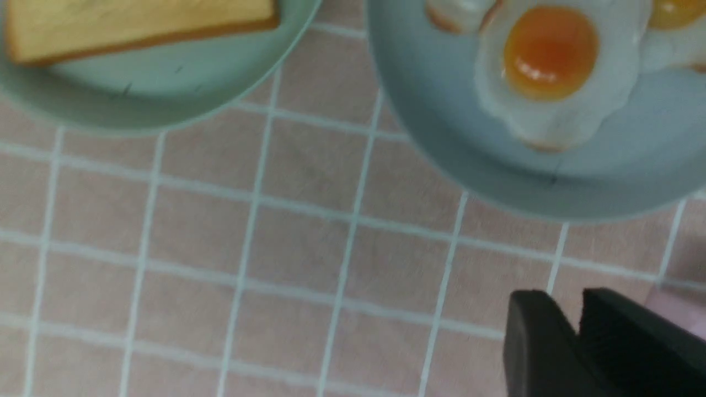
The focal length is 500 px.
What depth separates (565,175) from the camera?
0.230 m

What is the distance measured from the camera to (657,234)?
23.2 cm

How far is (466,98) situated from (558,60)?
0.041 m

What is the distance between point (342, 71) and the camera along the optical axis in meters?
0.232

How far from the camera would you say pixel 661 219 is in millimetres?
231

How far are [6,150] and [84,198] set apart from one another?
0.146 ft

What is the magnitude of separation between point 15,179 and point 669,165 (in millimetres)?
305

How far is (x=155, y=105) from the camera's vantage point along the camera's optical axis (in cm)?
23.3

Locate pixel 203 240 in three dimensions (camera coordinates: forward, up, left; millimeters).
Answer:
(242, -16, 77)

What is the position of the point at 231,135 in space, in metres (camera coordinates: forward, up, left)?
(0.237, 0.034, 0.063)

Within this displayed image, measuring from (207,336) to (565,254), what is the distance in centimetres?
17.6

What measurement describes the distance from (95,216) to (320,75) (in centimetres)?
12.8

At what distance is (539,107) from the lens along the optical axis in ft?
0.741

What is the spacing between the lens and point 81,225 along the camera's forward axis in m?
0.244

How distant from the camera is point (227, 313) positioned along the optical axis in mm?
245

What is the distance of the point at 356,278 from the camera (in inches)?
9.47

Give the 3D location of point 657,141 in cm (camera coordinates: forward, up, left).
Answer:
(22.6, 3.0, -13.2)

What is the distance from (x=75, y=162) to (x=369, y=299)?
0.156 meters
